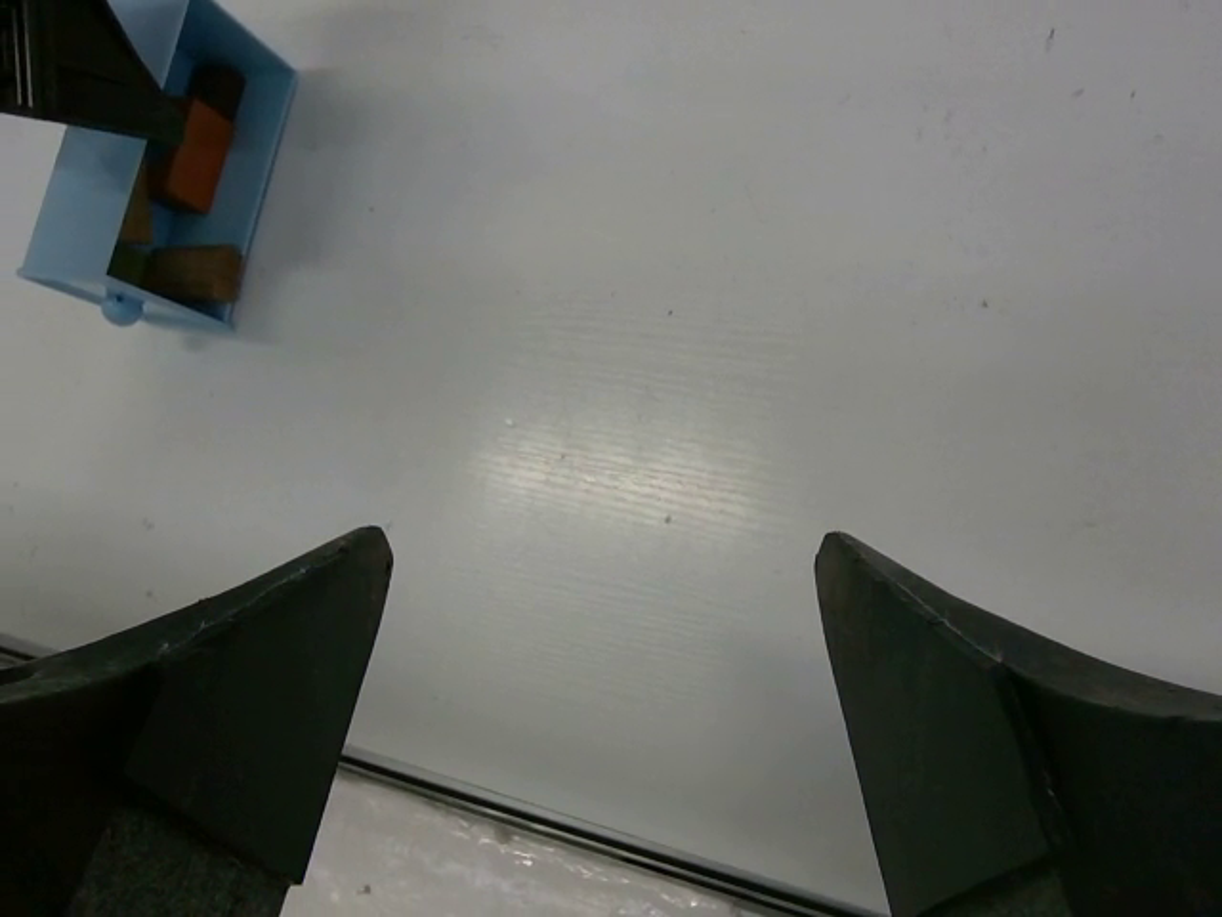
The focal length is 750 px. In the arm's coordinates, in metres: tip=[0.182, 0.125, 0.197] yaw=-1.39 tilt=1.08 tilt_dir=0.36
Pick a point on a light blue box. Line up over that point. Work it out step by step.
Light blue box: at (176, 33)
Spot straight below the gripper: (757, 572)
Gap right in the image ≈ -0.267 m
Gap up in the image ≈ 0.266 m
Image right, in the arm's axes = (cos(yaw), sin(yaw)) = (cos(-1.39), sin(-1.39)) = (0.180, -0.984)
Image up, in the arm's axes = (-sin(yaw), cos(yaw)) = (0.984, 0.180)
Move = gap right · image right + gap up · image up = -0.267 · (0.180, -0.984) + 0.266 · (0.984, 0.180) = (0.214, 0.311) m
Goal = tip + move = (0.182, 0.125) + (0.214, 0.311) = (0.396, 0.436) m
Length of the move = √(0.214² + 0.311²) = 0.378 m
Lined up to begin with (within 0.02 m)? 0.378 ≥ 0.02, so no
